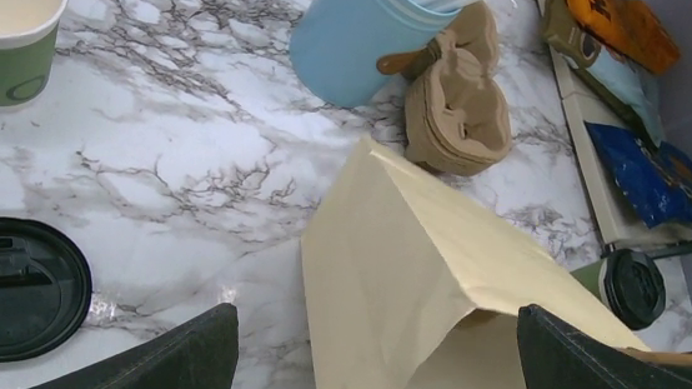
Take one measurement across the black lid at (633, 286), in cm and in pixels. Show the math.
Physical size ≈ 8.4 cm
Edge pixels: (619, 250), (649, 324)
Size in the image = sqrt((649 - 619)^2 + (324 - 250)^2) = 80 px
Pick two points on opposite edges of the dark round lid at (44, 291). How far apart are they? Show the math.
Physical size ≈ 8.5 cm
Edge pixels: (44, 224), (44, 352)
Size in the image = 352 - 224 = 128 px
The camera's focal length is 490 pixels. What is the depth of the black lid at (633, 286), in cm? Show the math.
Depth = focal length * physical size / size in the image = 490 * 8.4 / 80 = 51.5 cm
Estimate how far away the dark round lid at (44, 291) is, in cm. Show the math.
Depth = focal length * physical size / size in the image = 490 * 8.5 / 128 = 32.5 cm
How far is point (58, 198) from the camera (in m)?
0.350
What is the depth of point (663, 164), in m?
0.759
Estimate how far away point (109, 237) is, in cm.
36.2
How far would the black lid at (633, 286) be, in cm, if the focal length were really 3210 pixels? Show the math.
Depth = focal length * physical size / size in the image = 3210 * 8.4 / 80 = 337.1 cm
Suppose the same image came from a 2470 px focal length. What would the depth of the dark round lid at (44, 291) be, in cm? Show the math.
Depth = focal length * physical size / size in the image = 2470 * 8.5 / 128 = 164.0 cm
